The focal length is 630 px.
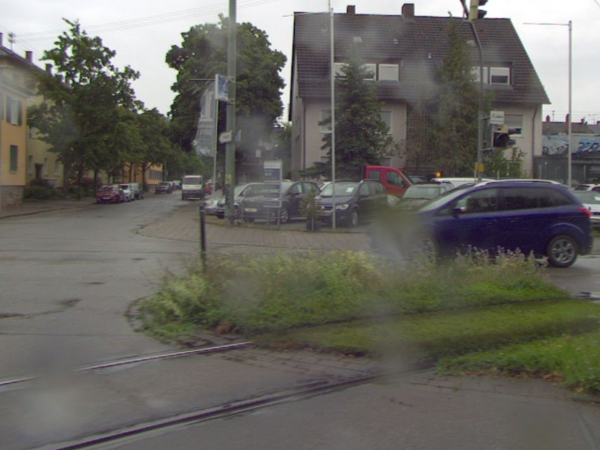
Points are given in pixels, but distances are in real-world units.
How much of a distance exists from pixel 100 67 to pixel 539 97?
98.4 ft

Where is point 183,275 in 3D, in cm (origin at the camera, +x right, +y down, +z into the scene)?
(-134, 55, 723)

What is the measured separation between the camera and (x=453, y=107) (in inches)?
1464

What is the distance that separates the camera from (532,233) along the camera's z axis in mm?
12396

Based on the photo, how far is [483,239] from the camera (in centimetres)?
1226

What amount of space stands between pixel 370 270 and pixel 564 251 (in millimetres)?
5983

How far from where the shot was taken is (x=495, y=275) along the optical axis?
8.98 metres

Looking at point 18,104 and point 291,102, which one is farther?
point 291,102

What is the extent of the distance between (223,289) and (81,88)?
38819mm

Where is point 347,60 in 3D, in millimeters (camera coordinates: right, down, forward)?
(2701, -8941, 35035)

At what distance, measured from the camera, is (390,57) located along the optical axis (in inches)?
1591

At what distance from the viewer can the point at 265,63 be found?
3682 cm

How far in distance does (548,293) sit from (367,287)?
2508 millimetres

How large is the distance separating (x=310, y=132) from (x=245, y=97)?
240 inches

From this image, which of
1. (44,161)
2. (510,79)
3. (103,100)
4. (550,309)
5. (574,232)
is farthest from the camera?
(44,161)

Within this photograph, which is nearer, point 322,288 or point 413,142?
point 322,288

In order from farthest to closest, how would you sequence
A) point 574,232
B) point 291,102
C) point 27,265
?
point 291,102
point 574,232
point 27,265

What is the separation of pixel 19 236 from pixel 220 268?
962 centimetres

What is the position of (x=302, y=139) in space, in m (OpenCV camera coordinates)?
(0.17, -5.27, 39.94)

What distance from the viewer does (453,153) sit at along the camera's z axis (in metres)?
36.6

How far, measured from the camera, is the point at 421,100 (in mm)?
40525

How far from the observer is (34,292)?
786 centimetres
